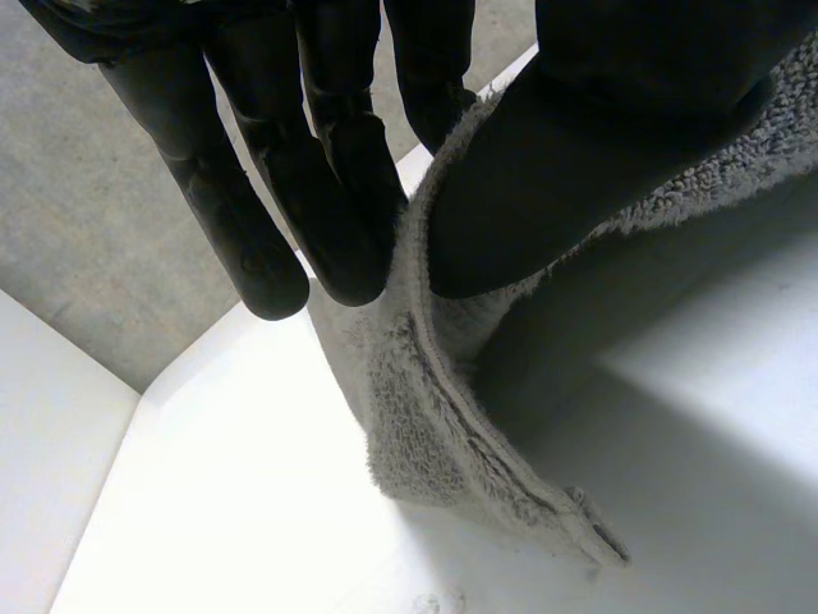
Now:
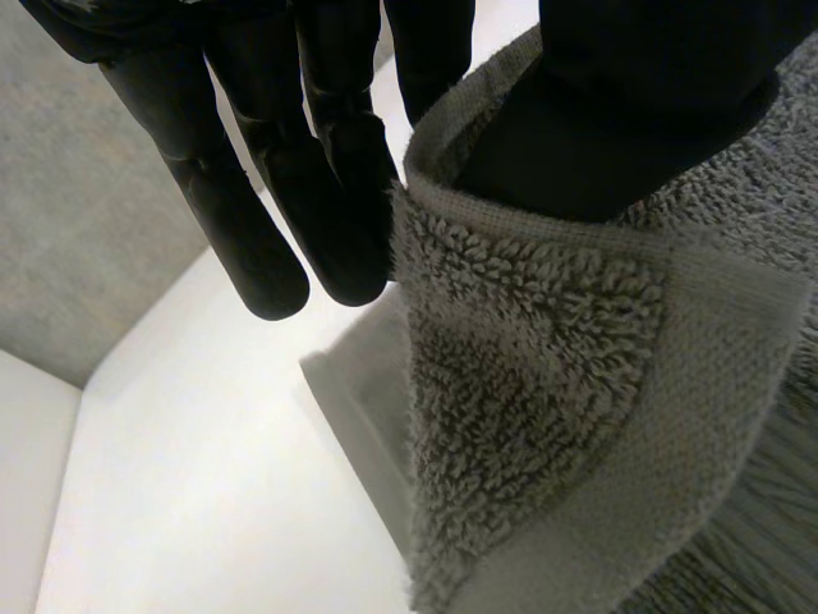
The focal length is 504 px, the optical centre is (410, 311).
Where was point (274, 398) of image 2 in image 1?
[309, 395]
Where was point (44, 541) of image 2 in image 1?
[82, 522]
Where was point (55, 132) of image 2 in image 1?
[154, 157]
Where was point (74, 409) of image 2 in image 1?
[131, 411]
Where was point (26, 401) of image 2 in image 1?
[90, 395]
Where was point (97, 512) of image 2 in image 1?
[133, 498]
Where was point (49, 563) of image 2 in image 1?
[82, 542]
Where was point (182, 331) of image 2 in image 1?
[237, 342]
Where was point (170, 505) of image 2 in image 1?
[198, 491]
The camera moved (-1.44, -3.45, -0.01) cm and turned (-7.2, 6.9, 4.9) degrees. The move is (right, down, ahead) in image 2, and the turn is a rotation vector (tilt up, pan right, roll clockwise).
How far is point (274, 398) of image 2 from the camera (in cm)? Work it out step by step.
In image 1: (309, 395)
Lens distortion: small
Corrected for the turn = (309, 395) rotated by (7.2, -6.9, -4.9) degrees = (251, 344)
Parallax in y = 344 - 398 = -54 px
Pixels from centre = 344 - 311 = 33 px
Depth = (focal length * move down - pixels from centre * move ahead) / parallax = (504 * (-3.45) - 33 * (-0.01)) / (-54) = (-1738.8 - (-0.33)) / (-54) = -1738.47 / (-54) = 32.2 cm
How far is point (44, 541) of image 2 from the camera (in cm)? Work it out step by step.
In image 1: (82, 522)
Lens distortion: small
Corrected for the turn = (82, 522) rotated by (7.2, -6.9, -4.9) degrees = (25, 496)
Parallax in y = 496 - 541 = -45 px
Pixels from centre = 496 - 311 = 185 px
Depth = (focal length * move down - pixels from centre * move ahead) / parallax = (504 * (-3.45) - 185 * (-0.01)) / (-45) = (-1738.8 - (-1.85)) / (-45) = -1736.95 / (-45) = 38.6 cm
